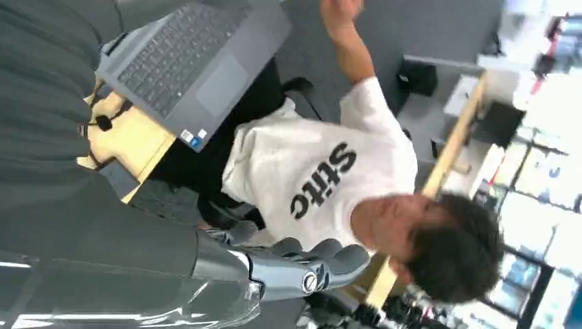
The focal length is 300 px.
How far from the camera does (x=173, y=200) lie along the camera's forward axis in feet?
5.258
